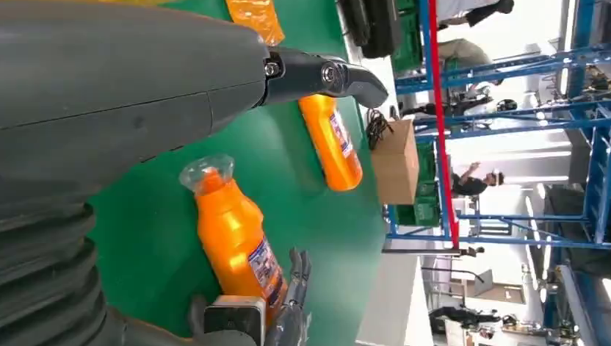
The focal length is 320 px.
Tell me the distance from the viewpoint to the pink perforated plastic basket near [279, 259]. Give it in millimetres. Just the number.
can't see any pink perforated plastic basket

